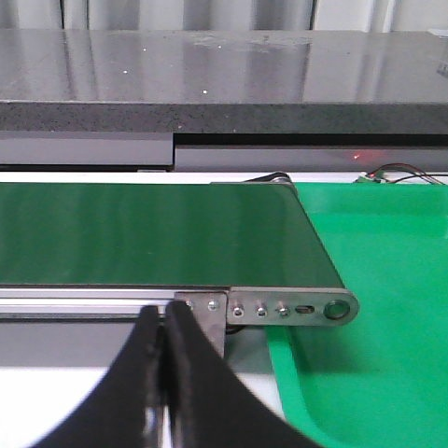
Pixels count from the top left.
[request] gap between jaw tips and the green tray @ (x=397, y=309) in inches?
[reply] 12 inches
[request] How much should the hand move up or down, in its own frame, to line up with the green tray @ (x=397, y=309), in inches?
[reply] down 5 inches
